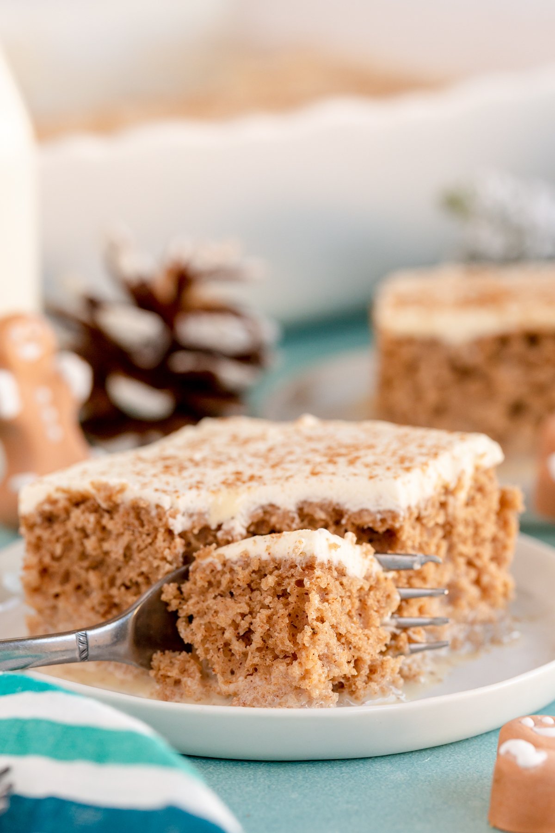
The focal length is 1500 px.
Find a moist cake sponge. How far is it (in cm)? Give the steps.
Position in the image: (269, 495)
Opposite edges: (24, 525), (519, 500)
Apparent span = sqrt((519 - 24)**2 + (525 - 500)**2) = 496 px
Physical span ~ 8.8 cm
Depth = focal length * physical span / apparent span = 1500 * 8.8 / 496 = 26.6 cm
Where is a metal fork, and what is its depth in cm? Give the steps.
Position in the image: (414, 594)
Opposite edges: (401, 553), (429, 649)
Apparent span = sqrt((429 - 401)**2 + (649 - 553)**2) = 100 px
Physical span ~ 1.7 cm
Depth = focal length * physical span / apparent span = 1500 * 1.7 / 100 = 25.5 cm
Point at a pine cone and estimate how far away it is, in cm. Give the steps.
Position in the image: (168, 341)
Opposite edges: (85, 431), (243, 261)
Apparent span = sqrt((243 - 85)**2 + (431 - 261)**2) = 232 px
Physical span ~ 6.5 cm
Depth = focal length * physical span / apparent span = 1500 * 6.5 / 232 = 42.0 cm
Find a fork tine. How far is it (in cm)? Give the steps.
Position in the image: (403, 561)
Opposite edges: (376, 560), (440, 561)
Apparent span = sqrt((440 - 376)**2 + (561 - 560)**2) = 64 px
Physical span ~ 1.1 cm
Depth = focal length * physical span / apparent span = 1500 * 1.1 / 64 = 25.8 cm
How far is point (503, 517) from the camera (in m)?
0.28
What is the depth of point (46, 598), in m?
0.27
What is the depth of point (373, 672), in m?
0.25
